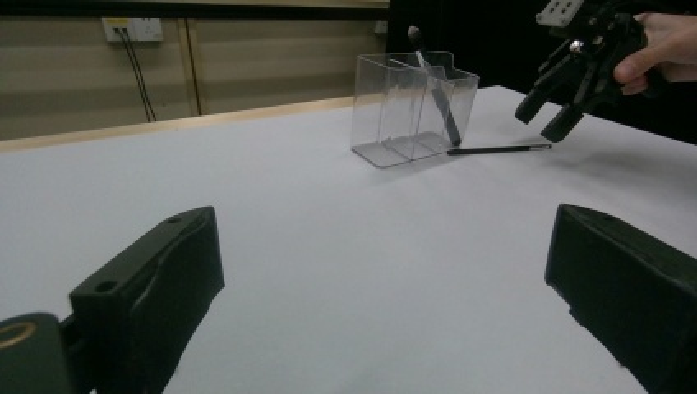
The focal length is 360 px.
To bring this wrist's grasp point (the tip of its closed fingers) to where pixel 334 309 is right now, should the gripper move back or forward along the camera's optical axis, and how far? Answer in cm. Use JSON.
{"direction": "forward", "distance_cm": 9.6}

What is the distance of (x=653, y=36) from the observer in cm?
34.5

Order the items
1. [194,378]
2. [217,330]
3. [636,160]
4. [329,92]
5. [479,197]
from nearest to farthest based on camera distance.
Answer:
[194,378] < [217,330] < [479,197] < [636,160] < [329,92]

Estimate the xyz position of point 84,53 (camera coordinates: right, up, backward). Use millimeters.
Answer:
(-845, 461, -1134)

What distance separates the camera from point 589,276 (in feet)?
0.259

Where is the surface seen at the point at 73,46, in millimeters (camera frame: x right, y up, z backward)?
(-864, 473, -1111)

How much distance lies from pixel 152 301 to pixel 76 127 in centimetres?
148.5

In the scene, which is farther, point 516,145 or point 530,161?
point 516,145

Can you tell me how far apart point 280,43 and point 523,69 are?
37.24 inches

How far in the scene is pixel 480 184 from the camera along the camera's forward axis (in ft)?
1.161

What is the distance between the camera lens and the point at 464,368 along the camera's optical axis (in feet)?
0.597

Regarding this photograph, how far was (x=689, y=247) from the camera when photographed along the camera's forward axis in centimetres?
29.1

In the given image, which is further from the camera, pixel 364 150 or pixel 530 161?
pixel 530 161

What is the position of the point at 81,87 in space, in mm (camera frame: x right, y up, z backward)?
(-884, 362, -1172)

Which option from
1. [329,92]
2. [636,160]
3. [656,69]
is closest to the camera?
[656,69]

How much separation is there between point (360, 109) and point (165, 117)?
4.125ft

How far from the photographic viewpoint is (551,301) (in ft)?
0.745

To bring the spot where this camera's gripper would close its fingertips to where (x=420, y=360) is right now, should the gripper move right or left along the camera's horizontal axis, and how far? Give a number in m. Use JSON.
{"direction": "right", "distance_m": 0.027}

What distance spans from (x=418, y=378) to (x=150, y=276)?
0.154 metres

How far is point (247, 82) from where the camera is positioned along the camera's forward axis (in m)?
1.490

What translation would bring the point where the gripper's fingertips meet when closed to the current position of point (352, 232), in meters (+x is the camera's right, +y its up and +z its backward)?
(-0.007, -0.021, -0.160)

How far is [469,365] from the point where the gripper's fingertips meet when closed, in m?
0.121

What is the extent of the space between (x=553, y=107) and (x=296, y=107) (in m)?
0.432

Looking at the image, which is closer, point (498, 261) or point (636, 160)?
point (498, 261)

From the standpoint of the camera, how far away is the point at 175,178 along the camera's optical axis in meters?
0.319

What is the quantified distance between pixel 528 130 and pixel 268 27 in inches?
49.02

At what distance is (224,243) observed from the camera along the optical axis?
25.1 centimetres
